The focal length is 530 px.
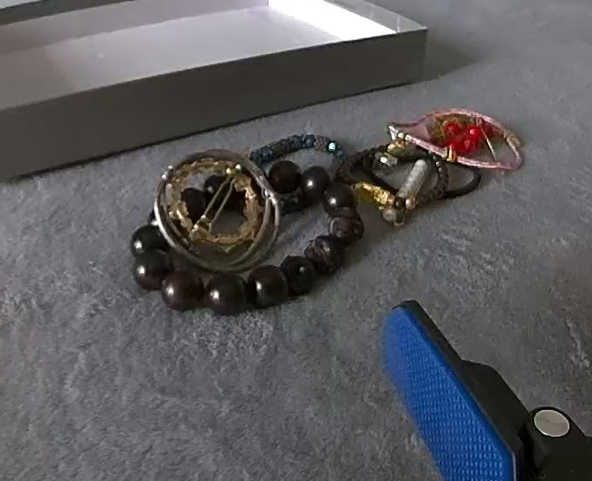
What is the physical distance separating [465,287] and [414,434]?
0.07 meters

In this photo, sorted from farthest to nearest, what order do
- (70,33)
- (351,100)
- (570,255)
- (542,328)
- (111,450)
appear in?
1. (70,33)
2. (351,100)
3. (570,255)
4. (542,328)
5. (111,450)

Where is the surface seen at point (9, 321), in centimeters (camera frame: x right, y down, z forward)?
(-9.4, 3.0, 16.0)

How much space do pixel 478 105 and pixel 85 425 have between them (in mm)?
305

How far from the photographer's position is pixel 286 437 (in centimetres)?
14.4

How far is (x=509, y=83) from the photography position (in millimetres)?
374

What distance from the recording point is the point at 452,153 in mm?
259

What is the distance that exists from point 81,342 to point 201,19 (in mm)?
334

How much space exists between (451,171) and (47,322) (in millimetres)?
201

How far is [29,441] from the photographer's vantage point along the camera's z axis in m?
0.13

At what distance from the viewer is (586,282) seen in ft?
0.67

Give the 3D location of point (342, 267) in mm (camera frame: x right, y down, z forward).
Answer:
(18, 10, 202)

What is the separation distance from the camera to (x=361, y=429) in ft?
0.48

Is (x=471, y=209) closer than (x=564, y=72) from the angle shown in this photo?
Yes

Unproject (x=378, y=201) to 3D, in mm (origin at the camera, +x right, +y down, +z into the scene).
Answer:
(35, -16, 224)

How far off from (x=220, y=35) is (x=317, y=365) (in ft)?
1.00

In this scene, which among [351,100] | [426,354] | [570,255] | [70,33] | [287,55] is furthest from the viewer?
[70,33]

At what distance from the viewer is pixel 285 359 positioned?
16.6 centimetres

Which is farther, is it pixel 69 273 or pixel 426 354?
pixel 69 273

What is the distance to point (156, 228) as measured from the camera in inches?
7.65

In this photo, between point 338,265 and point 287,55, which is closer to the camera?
point 338,265

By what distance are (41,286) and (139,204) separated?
0.199 ft

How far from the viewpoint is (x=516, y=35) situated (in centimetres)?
48.3
